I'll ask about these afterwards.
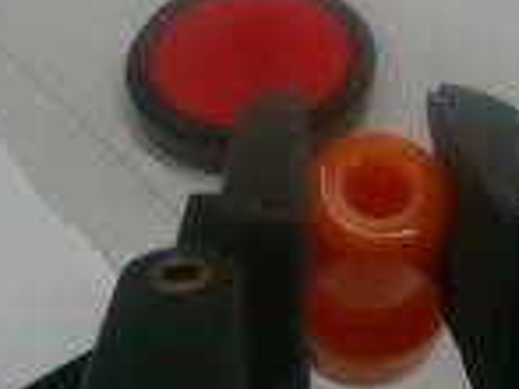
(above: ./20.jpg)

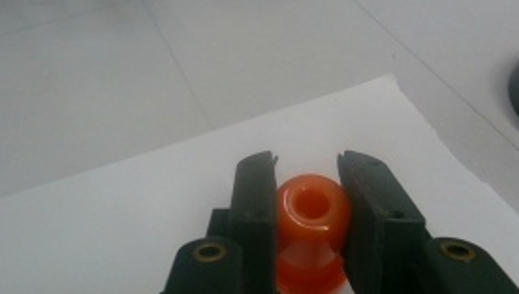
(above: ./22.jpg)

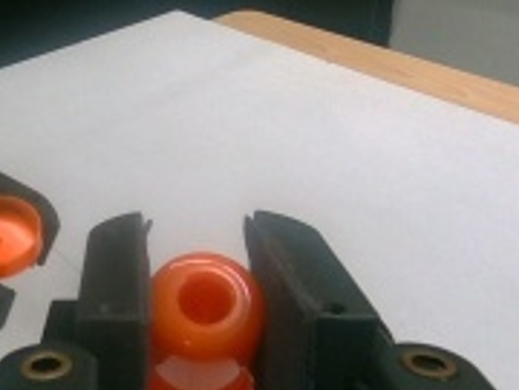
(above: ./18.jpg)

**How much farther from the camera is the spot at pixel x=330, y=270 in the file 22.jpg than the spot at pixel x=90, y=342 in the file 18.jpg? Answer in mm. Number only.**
26

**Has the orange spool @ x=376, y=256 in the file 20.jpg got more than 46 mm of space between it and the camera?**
Yep.

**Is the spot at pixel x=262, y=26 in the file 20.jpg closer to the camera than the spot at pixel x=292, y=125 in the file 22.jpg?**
Nope.

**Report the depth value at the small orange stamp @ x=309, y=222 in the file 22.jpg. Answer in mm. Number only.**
85

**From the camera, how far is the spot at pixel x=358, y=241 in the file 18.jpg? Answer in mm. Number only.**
343

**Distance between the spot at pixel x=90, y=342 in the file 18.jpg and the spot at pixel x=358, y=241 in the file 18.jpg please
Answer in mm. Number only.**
287

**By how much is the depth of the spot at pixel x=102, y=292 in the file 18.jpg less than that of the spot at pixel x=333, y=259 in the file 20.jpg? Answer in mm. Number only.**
20

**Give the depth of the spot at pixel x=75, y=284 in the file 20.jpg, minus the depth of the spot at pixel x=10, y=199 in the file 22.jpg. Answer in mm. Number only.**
51

